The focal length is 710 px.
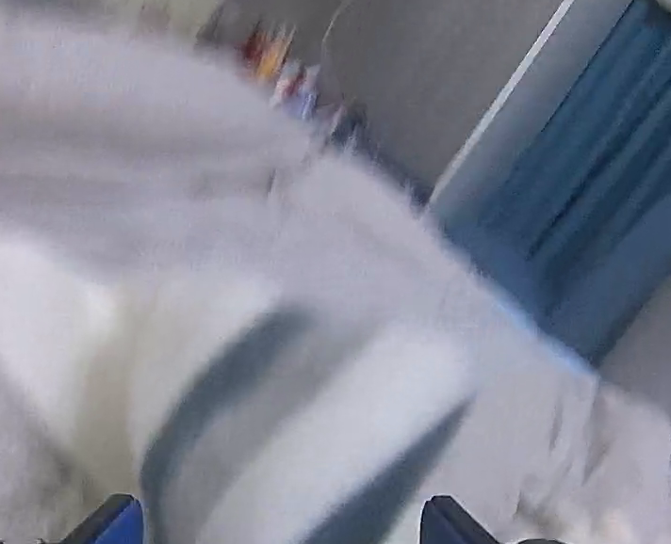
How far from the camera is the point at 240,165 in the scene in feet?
2.325

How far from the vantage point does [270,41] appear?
1435 millimetres

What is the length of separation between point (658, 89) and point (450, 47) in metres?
0.998

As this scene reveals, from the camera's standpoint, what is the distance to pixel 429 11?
1494 millimetres

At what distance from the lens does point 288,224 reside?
688 mm

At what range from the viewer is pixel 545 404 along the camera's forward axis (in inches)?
24.54

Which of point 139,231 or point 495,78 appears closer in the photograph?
point 139,231

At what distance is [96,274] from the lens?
43.8cm

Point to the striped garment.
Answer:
(286, 434)

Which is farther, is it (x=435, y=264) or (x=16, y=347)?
(x=435, y=264)

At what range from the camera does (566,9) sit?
1.387 meters

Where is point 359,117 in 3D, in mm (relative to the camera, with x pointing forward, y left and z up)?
(1517, -54, 339)

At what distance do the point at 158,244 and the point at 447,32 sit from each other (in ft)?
3.782

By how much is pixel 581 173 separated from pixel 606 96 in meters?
0.273

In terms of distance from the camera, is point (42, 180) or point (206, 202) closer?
point (42, 180)

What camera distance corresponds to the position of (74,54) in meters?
0.517

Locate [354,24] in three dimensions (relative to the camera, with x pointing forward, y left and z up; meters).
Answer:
(1.556, -0.050, 0.572)

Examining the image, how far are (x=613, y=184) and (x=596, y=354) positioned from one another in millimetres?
652
